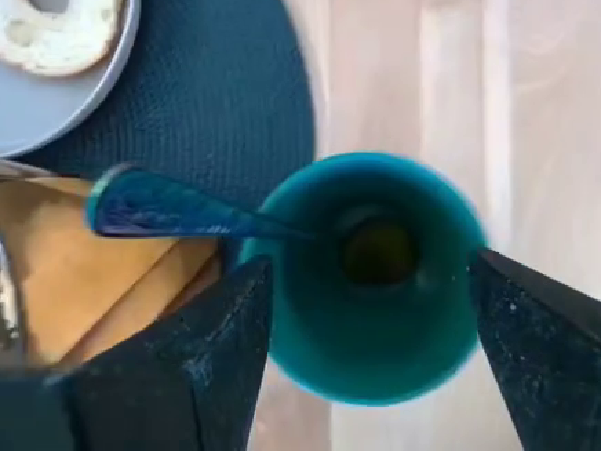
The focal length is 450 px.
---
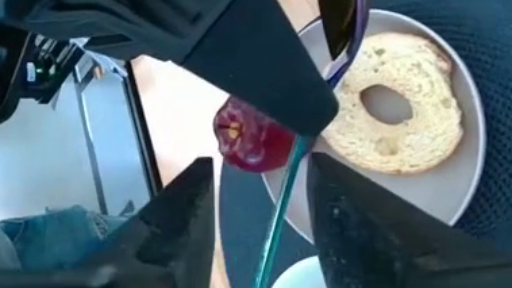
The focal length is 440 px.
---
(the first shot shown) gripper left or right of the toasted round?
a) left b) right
b)
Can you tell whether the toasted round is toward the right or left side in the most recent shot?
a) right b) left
a)
